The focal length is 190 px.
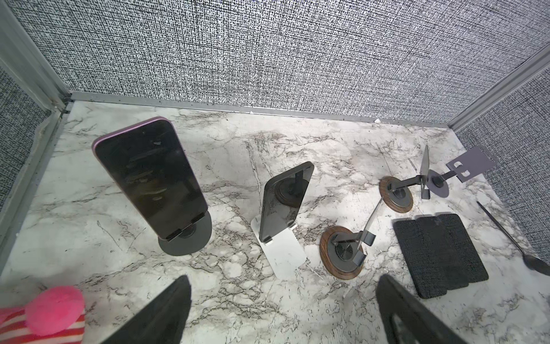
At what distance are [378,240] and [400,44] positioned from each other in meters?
0.444

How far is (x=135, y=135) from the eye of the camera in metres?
0.187

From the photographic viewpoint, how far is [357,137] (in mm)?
557

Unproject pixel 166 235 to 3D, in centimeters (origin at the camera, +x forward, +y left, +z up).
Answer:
(26.3, 16.0, -7.6)

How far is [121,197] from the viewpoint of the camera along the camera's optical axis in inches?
12.80

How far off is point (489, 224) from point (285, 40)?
0.707 m

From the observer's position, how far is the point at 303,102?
55.5 centimetres

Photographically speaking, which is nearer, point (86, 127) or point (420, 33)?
point (86, 127)

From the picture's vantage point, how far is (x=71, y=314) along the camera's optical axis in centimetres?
20.3

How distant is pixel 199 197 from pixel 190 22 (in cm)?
31.6

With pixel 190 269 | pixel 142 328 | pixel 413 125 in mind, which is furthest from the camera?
pixel 413 125

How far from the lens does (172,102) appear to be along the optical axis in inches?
18.04

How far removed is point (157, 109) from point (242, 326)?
17.00 inches

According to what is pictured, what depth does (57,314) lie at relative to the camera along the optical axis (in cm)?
19.5

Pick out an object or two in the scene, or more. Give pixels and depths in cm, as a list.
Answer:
- purple-edged phone (149, 175): 21.2 cm

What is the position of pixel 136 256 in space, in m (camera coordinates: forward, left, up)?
(0.294, 0.225, -0.115)

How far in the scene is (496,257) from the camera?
0.487m

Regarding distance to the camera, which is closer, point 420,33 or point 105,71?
point 105,71
